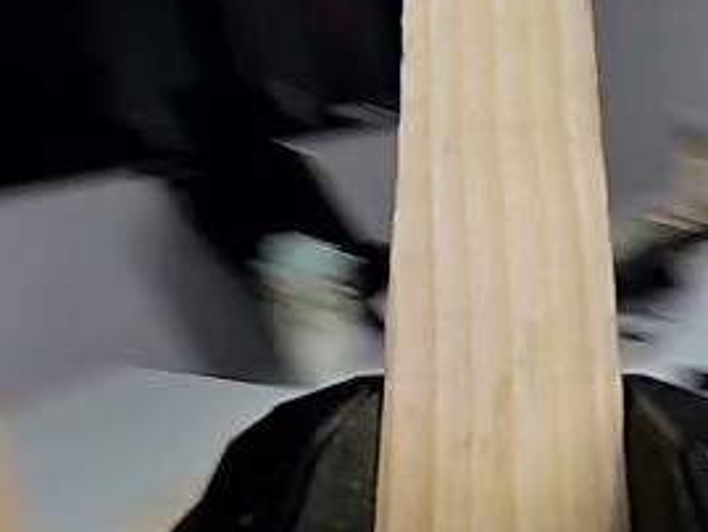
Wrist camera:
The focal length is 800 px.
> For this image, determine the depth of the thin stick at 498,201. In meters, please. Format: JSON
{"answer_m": 0.107}
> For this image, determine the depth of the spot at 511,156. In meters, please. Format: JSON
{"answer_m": 0.110}
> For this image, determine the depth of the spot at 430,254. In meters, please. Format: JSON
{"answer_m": 0.105}
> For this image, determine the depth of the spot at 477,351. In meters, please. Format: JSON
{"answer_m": 0.095}
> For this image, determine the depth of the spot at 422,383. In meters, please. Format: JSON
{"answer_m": 0.095}
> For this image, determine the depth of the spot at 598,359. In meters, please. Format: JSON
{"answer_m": 0.092}
